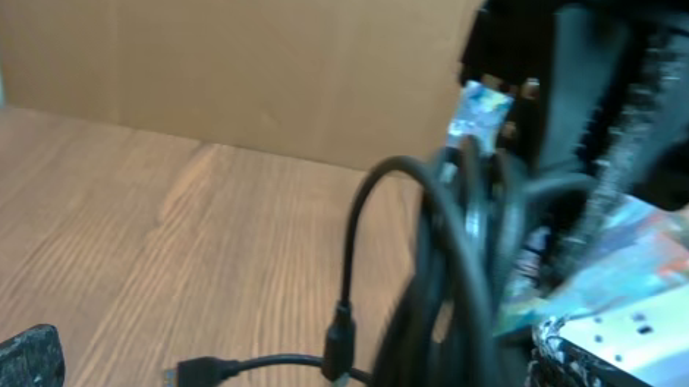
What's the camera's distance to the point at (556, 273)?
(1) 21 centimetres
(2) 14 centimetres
(2)
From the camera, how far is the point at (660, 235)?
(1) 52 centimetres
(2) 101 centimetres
(2)
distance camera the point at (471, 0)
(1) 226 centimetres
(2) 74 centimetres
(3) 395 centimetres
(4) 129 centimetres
(2)
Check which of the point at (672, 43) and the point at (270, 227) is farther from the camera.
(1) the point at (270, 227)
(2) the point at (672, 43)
(1)
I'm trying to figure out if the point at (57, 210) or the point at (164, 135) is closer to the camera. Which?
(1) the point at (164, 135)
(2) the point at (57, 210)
(2)
